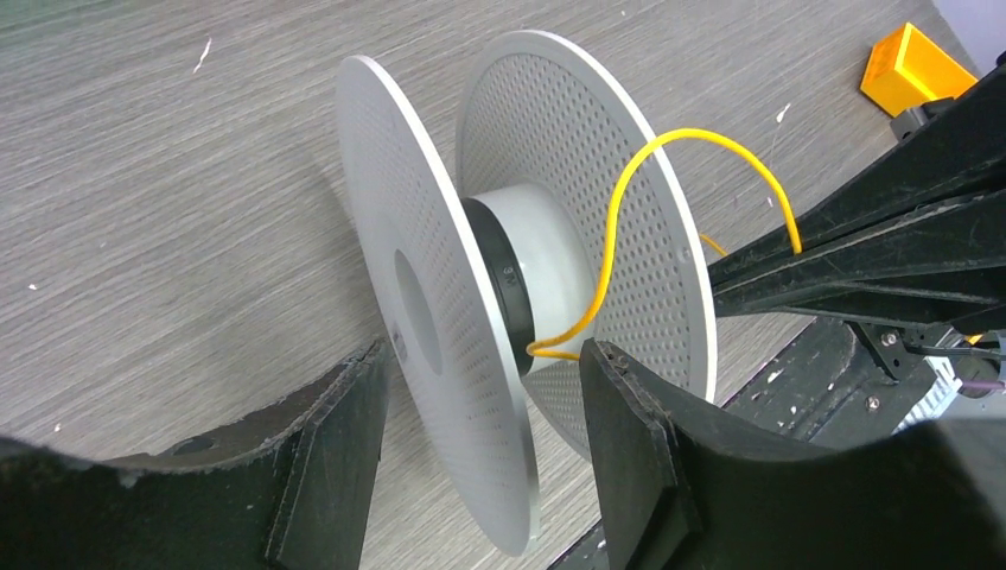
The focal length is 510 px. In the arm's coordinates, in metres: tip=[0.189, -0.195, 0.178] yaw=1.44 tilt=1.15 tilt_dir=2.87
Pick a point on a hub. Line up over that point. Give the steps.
Hub: at (552, 236)
Going straight down, the gripper lands at: (492, 349)
Offset right in the image ≈ 0.028 m
Offset up in the image ≈ 0.045 m
Image right, in the arm's axes = (cos(yaw), sin(yaw)) = (cos(1.44), sin(1.44)) = (0.130, 0.991)
Image up, in the arm's axes = (-sin(yaw), cos(yaw)) = (-0.991, 0.130)
Move = offset right * image right + offset up * image up = 0.028 * (0.130, 0.991) + 0.045 * (-0.991, 0.130) = (-0.041, 0.034) m
New position = tip + move = (0.189, -0.195) + (-0.041, 0.034) = (0.148, -0.161) m
Length of the move = sqrt((-0.041)^2 + 0.034^2) = 0.053 m
Lined up to begin with (within 0.02 m)? 0.053 >= 0.02, so no
